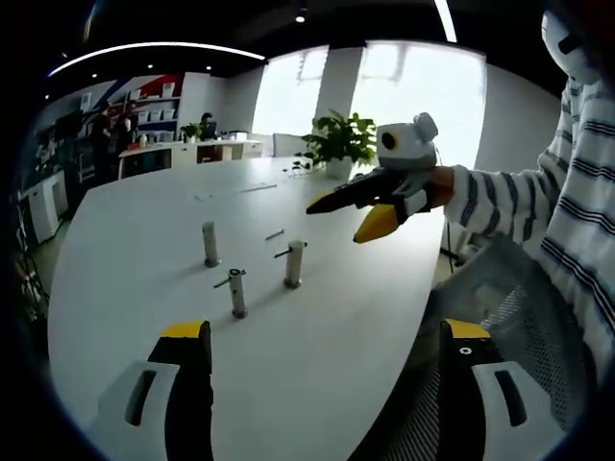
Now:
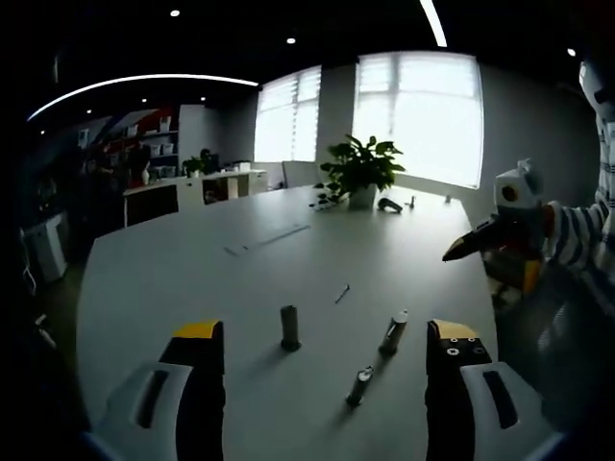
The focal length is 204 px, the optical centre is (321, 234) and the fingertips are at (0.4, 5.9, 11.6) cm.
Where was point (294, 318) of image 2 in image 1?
[211, 238]
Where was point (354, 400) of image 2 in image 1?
[238, 312]
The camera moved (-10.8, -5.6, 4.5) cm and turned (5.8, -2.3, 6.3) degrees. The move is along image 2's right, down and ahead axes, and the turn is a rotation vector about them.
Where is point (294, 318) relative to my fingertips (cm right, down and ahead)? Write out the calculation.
In image 1: (211, 238)
Lens distortion: too large to triangulate
Depth by eye ≈ 21.6 cm
Right of the camera ≈ -3.1 cm
Down from the camera ≈ 9.5 cm
From the fingertips = (right, down, depth) - fingertips = (-3.1, 9.5, 21.6) - (0.4, 5.9, 11.6) = (-3.5, 3.6, 10.0) cm
Would the fingertips close on that exact spot? no
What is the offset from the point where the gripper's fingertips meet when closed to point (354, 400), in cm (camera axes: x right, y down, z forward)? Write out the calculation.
In image 1: (238, 312)
Lens distortion: too large to triangulate
Depth by eye ≈ 15.6 cm
Right of the camera ≈ 3.4 cm
Down from the camera ≈ 17.1 cm
From the fingertips = (right, down, depth) - fingertips = (3.4, 17.1, 15.6) - (0.4, 5.9, 11.6) = (3.0, 11.2, 4.0) cm
Would the fingertips close on that exact spot? no
